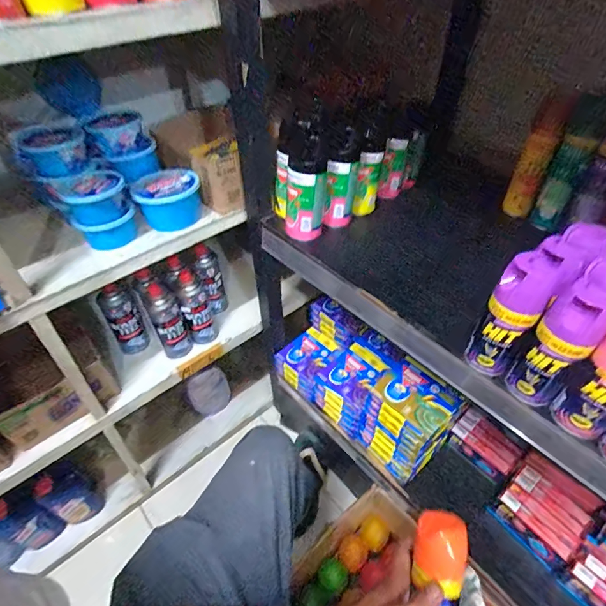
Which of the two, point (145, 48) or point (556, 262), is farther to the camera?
point (145, 48)

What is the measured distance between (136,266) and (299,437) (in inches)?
27.44

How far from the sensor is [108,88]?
758 millimetres

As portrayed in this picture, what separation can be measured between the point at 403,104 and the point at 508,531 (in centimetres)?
83.8

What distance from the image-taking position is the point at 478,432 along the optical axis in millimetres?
833

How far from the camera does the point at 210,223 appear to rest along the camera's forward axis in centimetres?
70.2

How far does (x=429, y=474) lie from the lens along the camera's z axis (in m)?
0.843

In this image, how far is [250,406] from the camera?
1.218m

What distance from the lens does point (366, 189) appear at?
0.698m

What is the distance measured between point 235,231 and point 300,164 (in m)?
0.445

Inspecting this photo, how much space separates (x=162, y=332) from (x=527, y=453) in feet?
2.625

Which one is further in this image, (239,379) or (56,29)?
(239,379)

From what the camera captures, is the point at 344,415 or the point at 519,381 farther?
the point at 344,415

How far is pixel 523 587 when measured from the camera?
2.330 feet

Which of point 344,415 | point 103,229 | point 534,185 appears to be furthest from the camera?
point 344,415

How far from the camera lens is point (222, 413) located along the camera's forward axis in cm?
119.1

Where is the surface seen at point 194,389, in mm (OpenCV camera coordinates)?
(-311, 247, 1090)

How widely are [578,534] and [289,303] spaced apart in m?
0.746

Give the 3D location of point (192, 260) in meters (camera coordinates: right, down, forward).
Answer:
(-0.250, -0.096, 0.866)

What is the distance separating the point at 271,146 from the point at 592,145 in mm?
528

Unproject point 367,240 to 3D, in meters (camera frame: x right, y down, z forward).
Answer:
(0.131, -0.129, 0.781)

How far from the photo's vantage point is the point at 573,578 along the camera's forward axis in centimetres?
65.5

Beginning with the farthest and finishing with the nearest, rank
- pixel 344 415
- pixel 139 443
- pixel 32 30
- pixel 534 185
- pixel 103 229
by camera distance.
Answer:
pixel 139 443, pixel 344 415, pixel 534 185, pixel 103 229, pixel 32 30
